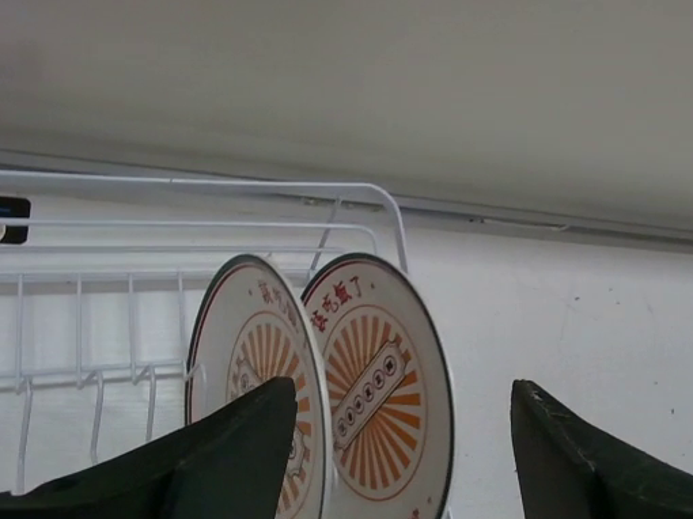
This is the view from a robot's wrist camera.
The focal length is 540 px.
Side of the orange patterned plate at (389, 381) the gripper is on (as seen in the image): right
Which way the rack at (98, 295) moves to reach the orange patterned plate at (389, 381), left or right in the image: right.
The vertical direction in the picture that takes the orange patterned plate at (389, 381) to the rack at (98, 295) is up.
